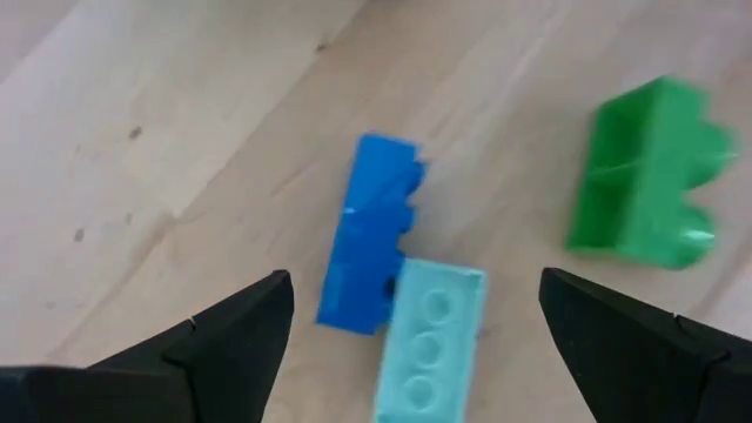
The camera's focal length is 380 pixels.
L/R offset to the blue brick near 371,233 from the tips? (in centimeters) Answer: 1.3 to the left
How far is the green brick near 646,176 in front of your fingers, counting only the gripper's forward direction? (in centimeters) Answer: 2.7
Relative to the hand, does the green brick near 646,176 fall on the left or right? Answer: right
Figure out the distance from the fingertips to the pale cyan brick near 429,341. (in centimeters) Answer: 4.5
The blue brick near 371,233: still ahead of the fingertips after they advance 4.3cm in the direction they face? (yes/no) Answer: No.
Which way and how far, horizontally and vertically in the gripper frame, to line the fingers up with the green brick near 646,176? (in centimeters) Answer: 8.0 to the right, then 2.4 up
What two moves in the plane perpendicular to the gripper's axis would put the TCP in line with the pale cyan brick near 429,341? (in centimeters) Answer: 0.9 to the right, then 3.8 down
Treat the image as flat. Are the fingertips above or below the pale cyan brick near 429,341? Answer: Above.
